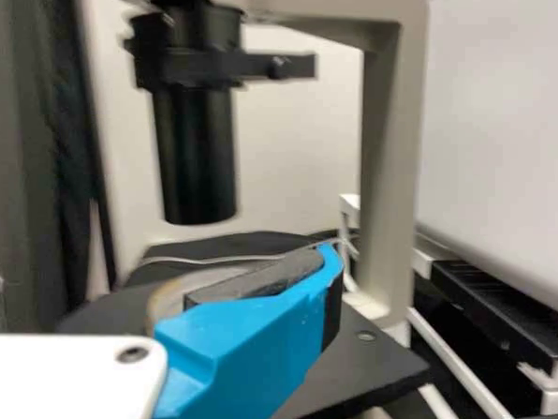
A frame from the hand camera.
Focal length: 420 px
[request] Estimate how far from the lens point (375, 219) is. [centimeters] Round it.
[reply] 30 centimeters, roughly.
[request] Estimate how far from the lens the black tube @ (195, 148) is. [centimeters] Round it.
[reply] 21 centimeters, roughly.
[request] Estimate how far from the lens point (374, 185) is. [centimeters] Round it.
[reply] 29 centimeters, roughly.
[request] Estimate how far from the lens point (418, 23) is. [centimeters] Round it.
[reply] 26 centimeters, roughly.
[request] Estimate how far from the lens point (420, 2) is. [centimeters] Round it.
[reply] 25 centimeters, roughly.
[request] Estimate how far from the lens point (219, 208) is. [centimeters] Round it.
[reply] 23 centimeters, roughly.
